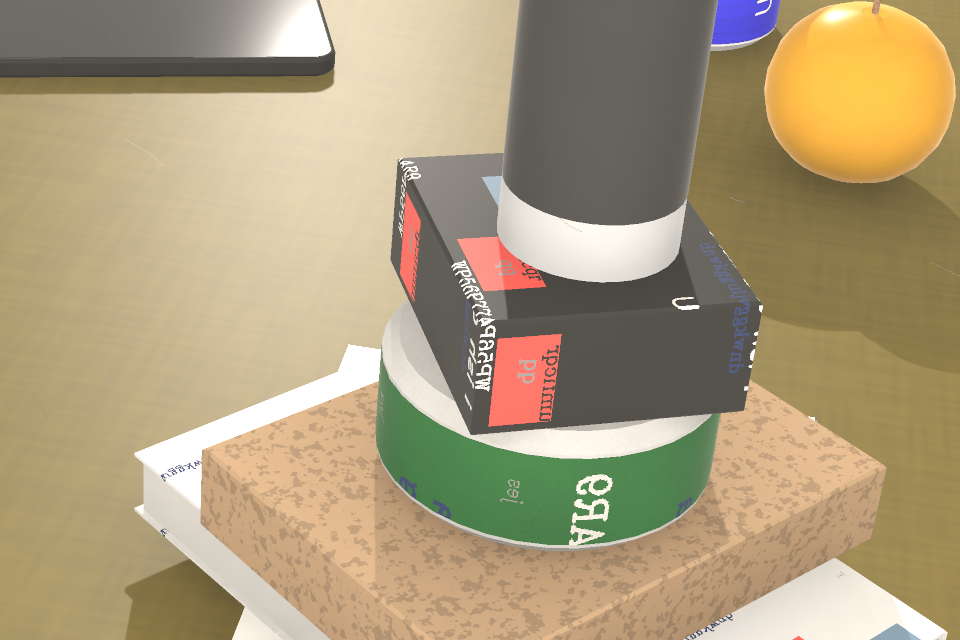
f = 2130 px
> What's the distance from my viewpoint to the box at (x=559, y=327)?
47.5 centimeters.
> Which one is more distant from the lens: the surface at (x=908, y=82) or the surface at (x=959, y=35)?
The surface at (x=959, y=35).
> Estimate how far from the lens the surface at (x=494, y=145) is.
80.4 centimeters.
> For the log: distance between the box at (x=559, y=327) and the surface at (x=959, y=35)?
51.2 centimeters.
